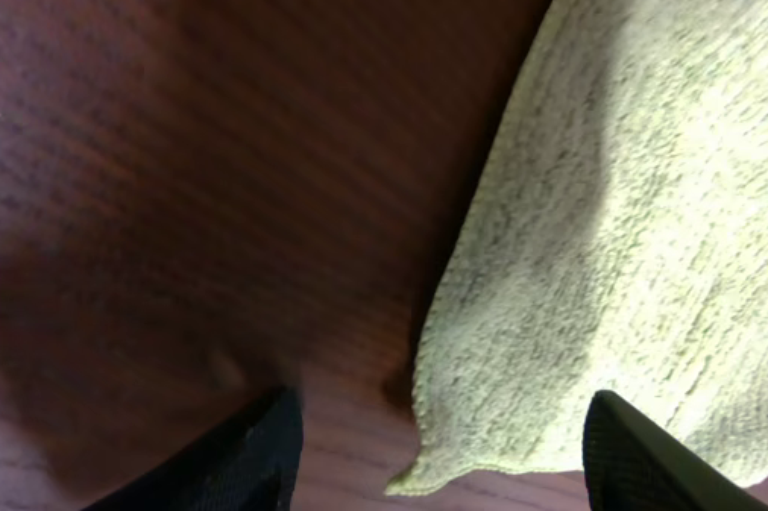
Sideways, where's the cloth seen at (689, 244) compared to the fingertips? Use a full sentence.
The TCP must translate sideways to align with the cloth, by 81 millimeters to the right.
